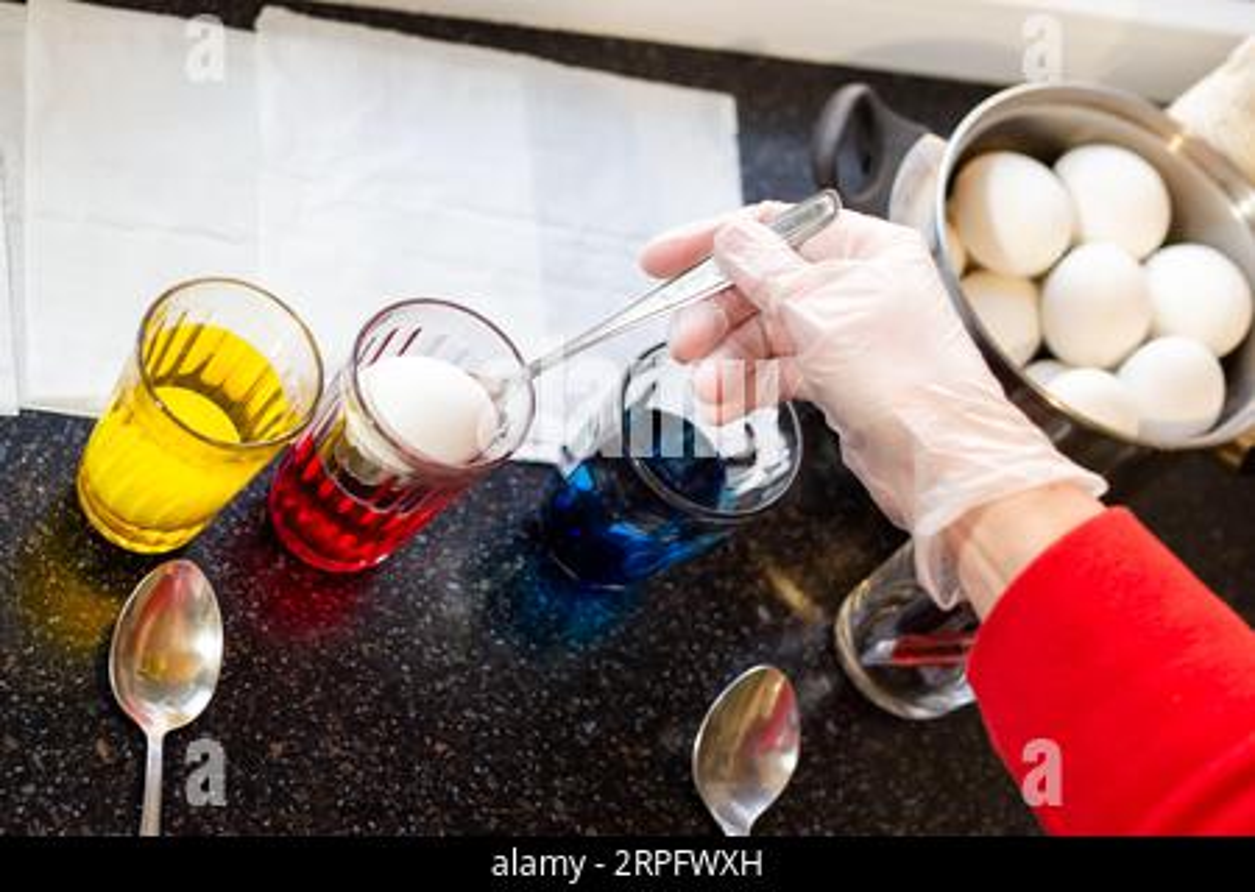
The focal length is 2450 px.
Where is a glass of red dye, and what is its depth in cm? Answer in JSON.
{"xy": [372, 461], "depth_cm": 87.9}
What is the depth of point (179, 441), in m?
0.845
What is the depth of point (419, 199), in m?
1.048
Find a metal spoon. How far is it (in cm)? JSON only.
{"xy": [165, 662], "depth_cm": 89.1}
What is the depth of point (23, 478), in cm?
91.9
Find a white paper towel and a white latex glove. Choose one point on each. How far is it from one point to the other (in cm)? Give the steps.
White paper towel: at (469, 182), depth ≈ 106.3 cm
White latex glove: at (865, 369), depth ≈ 89.4 cm
Difference in the image plane ≈ 17.8 cm
Depth difference = 106.3 - 89.4 = 16.9 cm
Distance = √(difference in the image plane² + depth difference²) = √(17.8² + 16.9²) = 24.5 cm
